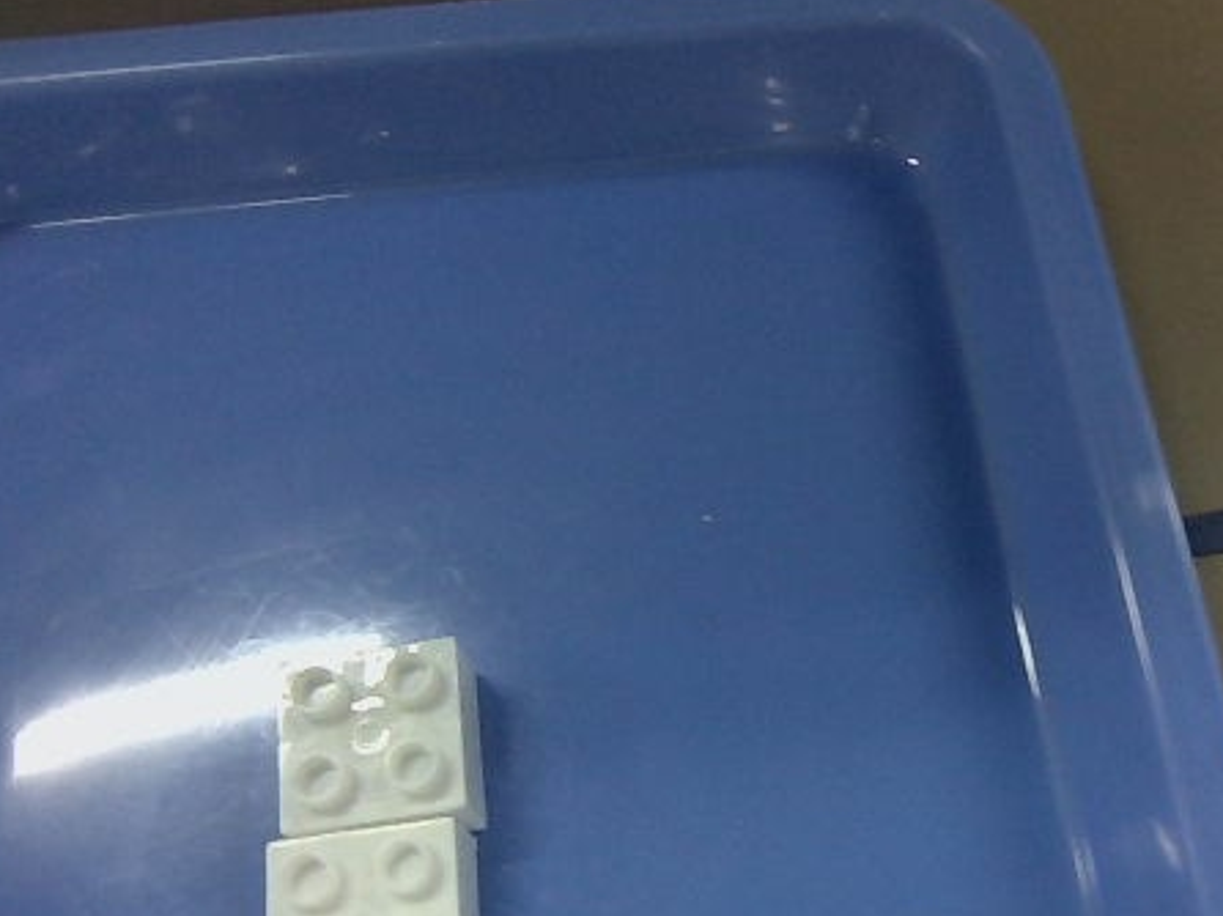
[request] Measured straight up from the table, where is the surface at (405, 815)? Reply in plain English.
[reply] It's 1.5cm up.
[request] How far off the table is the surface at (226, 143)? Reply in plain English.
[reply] Its height is 1.5cm.
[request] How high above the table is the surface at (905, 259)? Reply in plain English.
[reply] It's 0.0cm up.
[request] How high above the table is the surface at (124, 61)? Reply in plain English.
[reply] Its height is 3.3cm.
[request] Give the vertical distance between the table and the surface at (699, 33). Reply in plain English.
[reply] It's 3.0cm up.
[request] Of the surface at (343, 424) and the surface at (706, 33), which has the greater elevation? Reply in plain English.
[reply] The surface at (706, 33) is higher.
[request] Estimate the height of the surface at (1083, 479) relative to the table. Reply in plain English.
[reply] It's 2.7cm up.
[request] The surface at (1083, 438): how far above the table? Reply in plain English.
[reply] Its height is 3.0cm.
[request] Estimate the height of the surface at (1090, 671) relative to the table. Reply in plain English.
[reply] Its height is 1.7cm.
